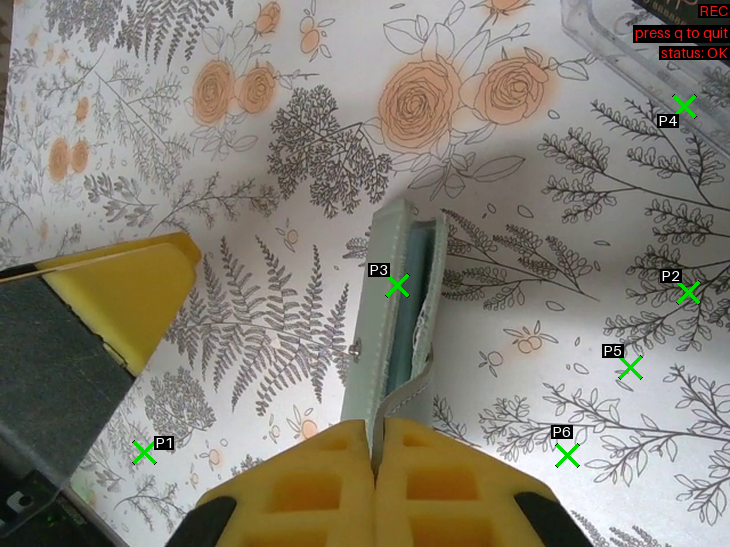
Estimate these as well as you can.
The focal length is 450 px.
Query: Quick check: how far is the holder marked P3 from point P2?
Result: 9.3 centimeters
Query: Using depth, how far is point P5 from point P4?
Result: Somewhere around 8.7 centimeters.
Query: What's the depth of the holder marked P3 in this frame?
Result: The depth is 15.5 centimeters.
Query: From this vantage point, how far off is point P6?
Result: 15.9 centimeters or so.
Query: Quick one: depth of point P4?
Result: 14.1 centimeters, roughly.
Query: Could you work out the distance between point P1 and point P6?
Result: Looks like 28.1 centimeters.
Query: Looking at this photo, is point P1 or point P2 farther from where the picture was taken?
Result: It's point P1.
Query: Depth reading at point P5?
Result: The camera is 14.9 centimeters from point P5.
